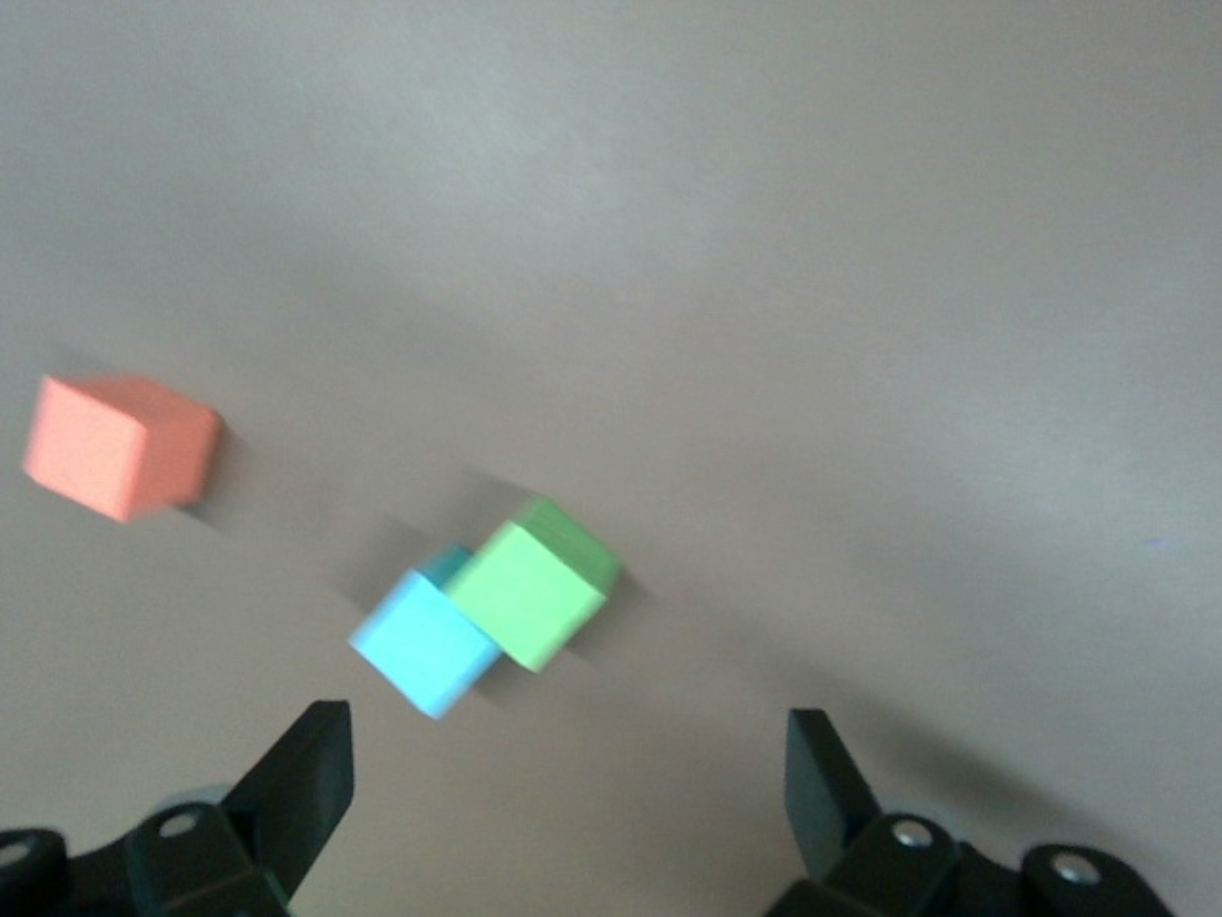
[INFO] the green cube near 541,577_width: 3.1 inches.
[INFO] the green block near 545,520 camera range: 16.0 inches.
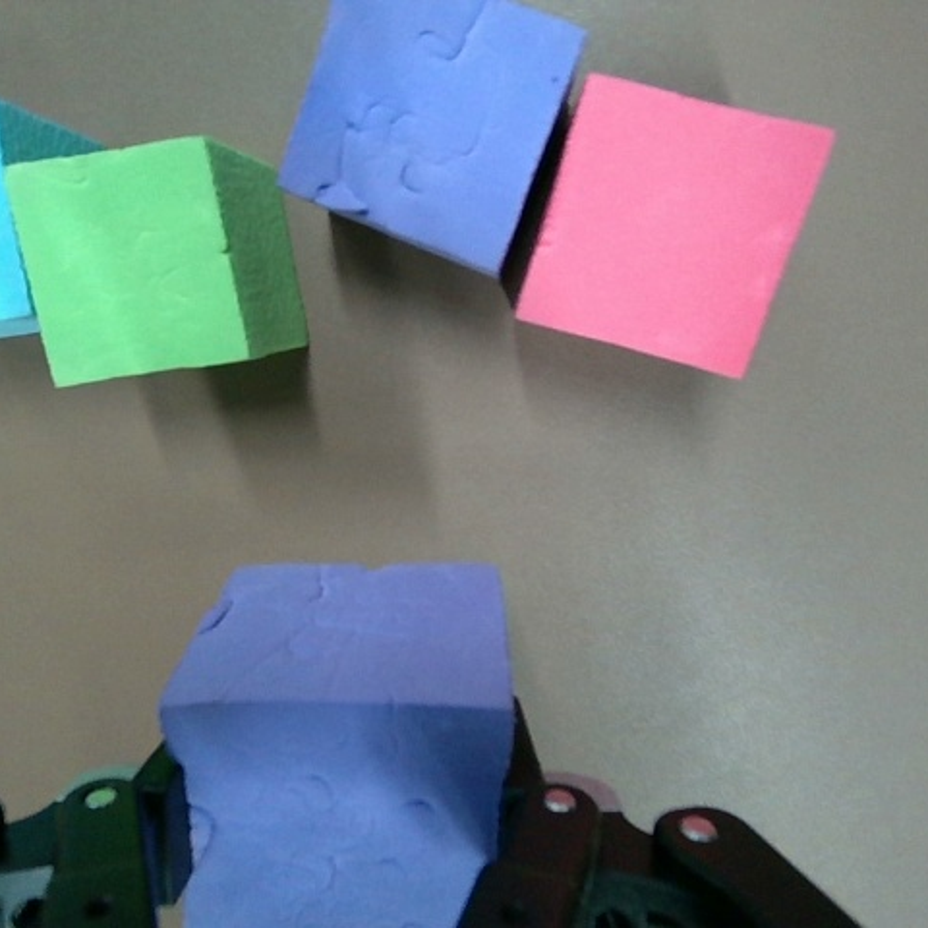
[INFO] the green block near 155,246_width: 3.2 inches.
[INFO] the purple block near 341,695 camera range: 4.8 inches.
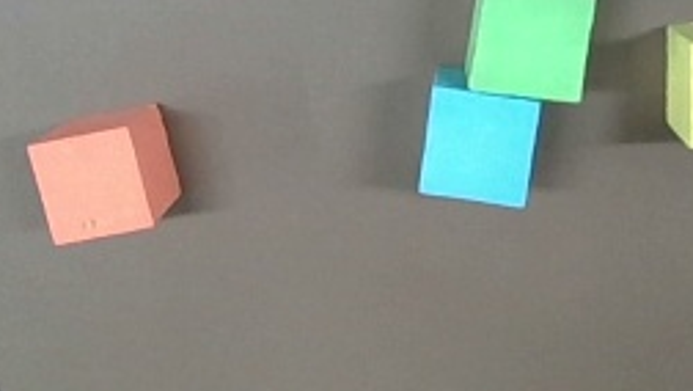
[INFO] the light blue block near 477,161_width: 2.3 inches.
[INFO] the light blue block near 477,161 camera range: 23.0 inches.
